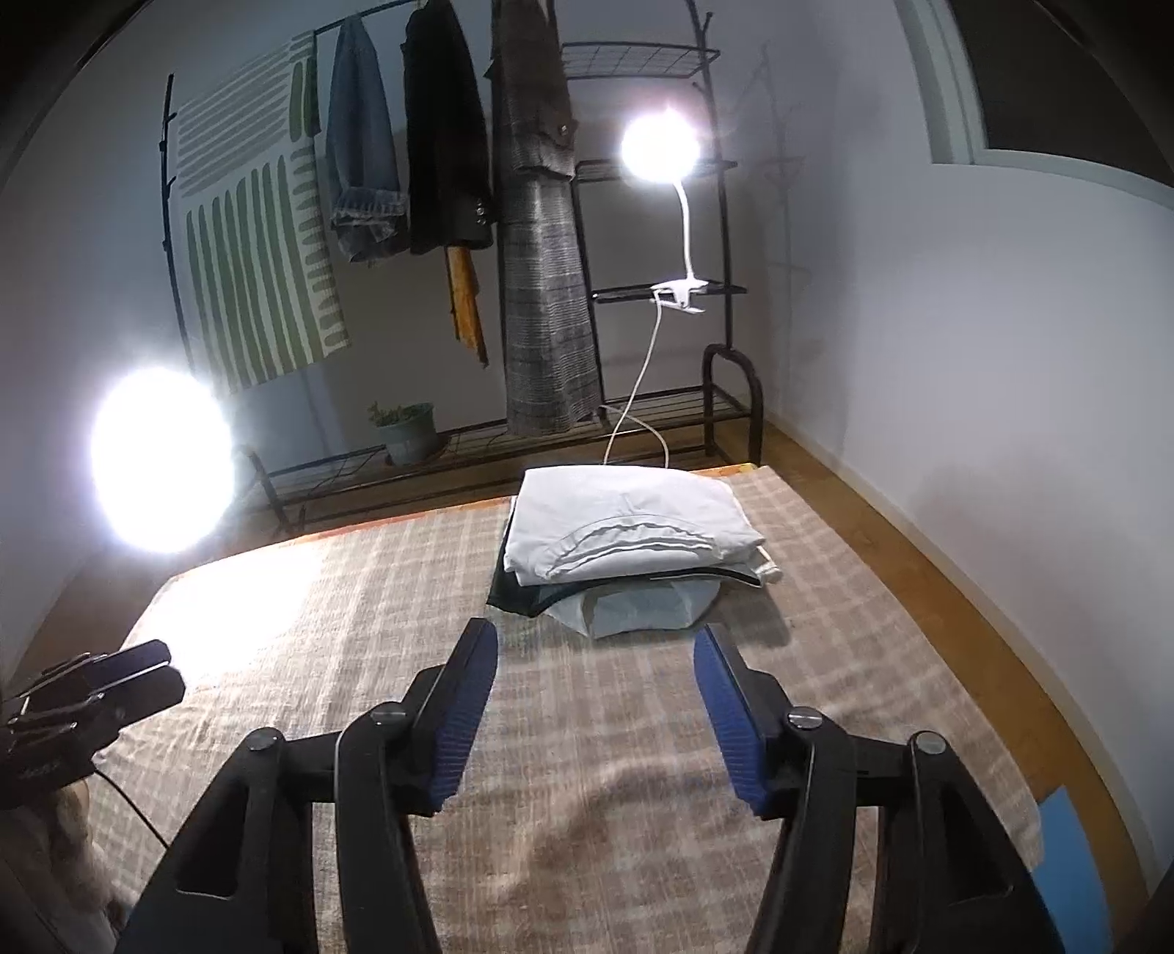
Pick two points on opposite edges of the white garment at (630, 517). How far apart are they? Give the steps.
True size ≈ 24.3 cm
Endpoints: (510, 529), (740, 507)
Size in the image = √((740 - 510)² + (529 - 507)²) = 231 px
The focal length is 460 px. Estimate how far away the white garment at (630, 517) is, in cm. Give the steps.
Distance = focal length × true size / size in the image = 460 × 24.3 / 231 = 48.4 cm
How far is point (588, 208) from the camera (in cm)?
123.1
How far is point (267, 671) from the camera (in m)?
0.379
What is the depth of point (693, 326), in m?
1.505
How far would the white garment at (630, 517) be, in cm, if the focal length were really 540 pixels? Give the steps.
Distance = focal length × true size / size in the image = 540 × 24.3 / 231 = 56.8 cm
